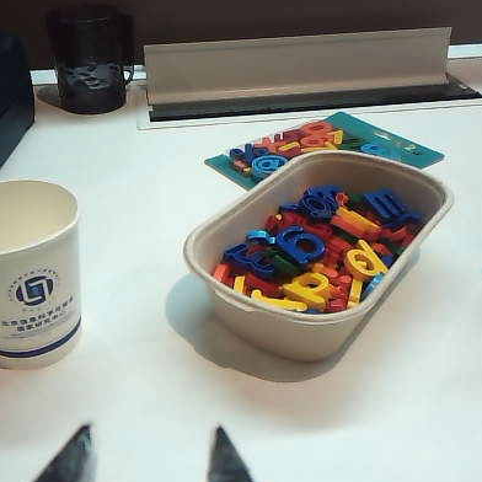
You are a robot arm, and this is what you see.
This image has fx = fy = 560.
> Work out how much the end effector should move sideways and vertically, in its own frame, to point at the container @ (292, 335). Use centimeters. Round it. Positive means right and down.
[5, 11]
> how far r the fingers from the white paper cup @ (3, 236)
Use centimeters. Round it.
25
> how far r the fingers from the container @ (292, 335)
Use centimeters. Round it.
20
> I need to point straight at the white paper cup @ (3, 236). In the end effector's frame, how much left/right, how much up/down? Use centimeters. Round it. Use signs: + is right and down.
[-11, 8]
